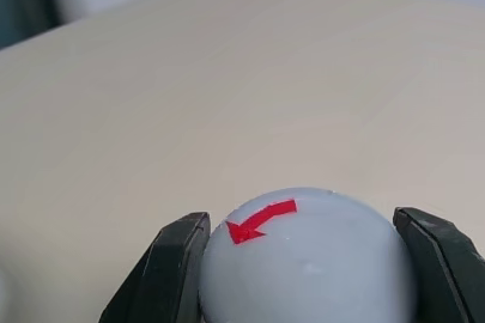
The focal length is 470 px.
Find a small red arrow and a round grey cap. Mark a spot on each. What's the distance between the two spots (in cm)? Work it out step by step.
Small red arrow: at (262, 219), depth ~ 11.6 cm
Round grey cap: at (308, 291), depth ~ 10.1 cm
Offset in the image plane ~ 1.8 cm
Depth offset = 11.6 - 10.1 = 1.5 cm
Straight-line distance = sqrt(offset in the image plane**2 + depth offset**2) = sqrt(1.8**2 + 1.5**2) = 2.3 cm
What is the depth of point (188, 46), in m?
0.760
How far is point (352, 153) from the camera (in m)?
0.525
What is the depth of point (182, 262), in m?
0.098
